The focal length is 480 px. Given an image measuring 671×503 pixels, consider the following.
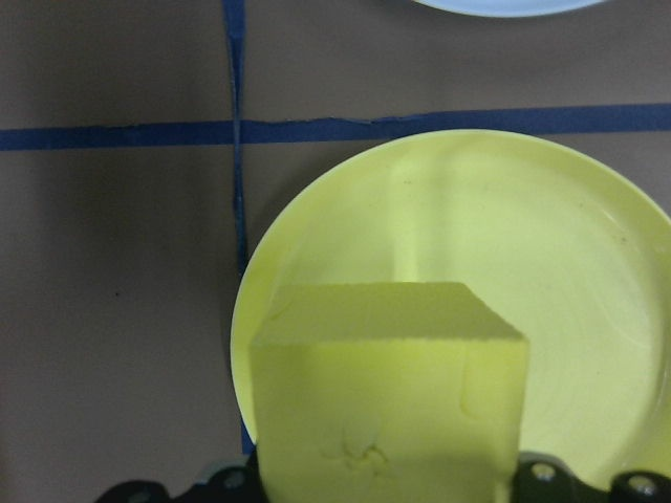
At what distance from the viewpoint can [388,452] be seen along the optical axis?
10.8 centimetres

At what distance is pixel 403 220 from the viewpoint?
0.691ft

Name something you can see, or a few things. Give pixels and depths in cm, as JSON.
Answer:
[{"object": "round yellow plastic plate", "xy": [566, 304], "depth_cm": 20.7}, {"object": "yellow foam block", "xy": [388, 393], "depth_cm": 10.6}]

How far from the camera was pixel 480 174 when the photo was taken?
199 millimetres

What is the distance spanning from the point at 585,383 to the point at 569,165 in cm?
9.6

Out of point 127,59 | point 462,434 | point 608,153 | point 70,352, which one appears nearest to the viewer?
point 462,434

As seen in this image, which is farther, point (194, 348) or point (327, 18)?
point (194, 348)

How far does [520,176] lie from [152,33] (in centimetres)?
17.2

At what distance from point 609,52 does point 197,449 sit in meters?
0.26

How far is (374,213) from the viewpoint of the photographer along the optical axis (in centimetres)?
21.0

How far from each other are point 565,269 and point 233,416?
0.565ft

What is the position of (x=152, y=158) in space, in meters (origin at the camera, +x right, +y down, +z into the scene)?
(-0.088, -0.043, 0.227)

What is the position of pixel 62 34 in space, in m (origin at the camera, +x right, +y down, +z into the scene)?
(-0.129, -0.101, 0.225)

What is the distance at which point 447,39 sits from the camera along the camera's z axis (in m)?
0.20

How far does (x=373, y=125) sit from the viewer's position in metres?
0.21

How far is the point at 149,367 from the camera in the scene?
24.9cm

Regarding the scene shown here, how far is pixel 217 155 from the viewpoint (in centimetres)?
22.1

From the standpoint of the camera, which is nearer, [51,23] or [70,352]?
[51,23]
